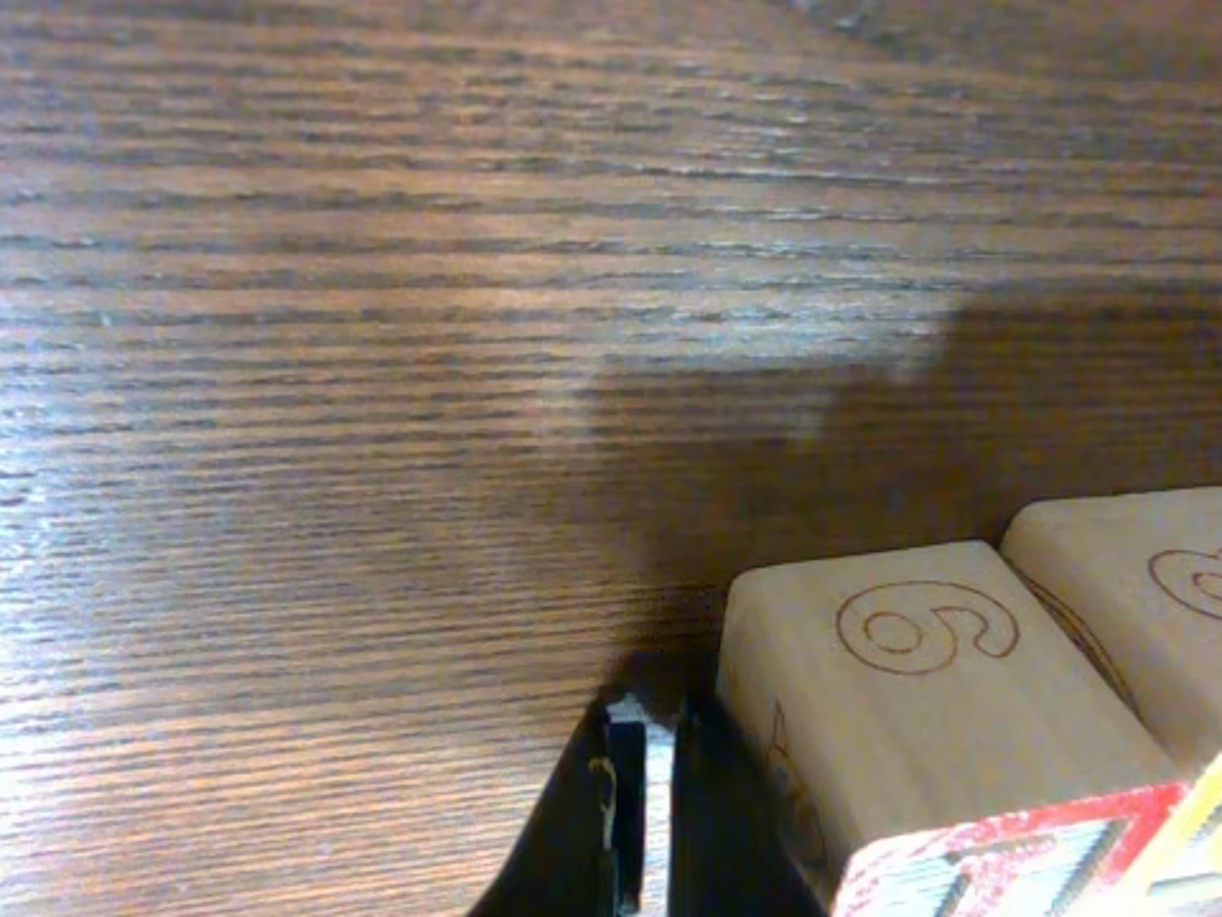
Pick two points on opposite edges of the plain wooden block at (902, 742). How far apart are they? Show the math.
Physical size ≈ 3.0 cm
Edge pixels: (785, 797), (1080, 659)
Size in pixels = sqrt((1080 - 785)^2 + (797 - 659)^2) = 326 px
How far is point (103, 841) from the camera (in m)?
0.089
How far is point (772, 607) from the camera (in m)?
0.080
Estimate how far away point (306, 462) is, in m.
0.067
